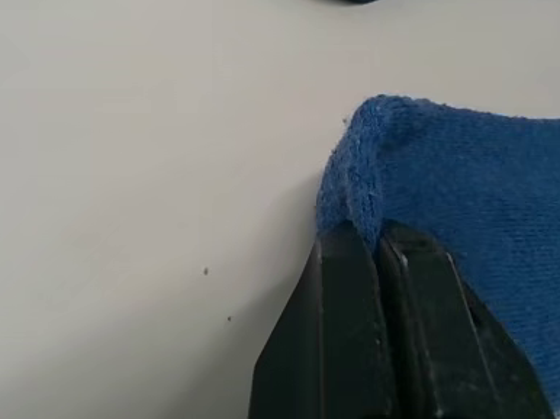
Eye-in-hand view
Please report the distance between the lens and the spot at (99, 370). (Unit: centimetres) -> 11.0 cm
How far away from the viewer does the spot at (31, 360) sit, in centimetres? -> 11.0 cm
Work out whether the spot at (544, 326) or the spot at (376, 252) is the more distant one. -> the spot at (544, 326)
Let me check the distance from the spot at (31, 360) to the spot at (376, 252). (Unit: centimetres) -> 6.8 cm
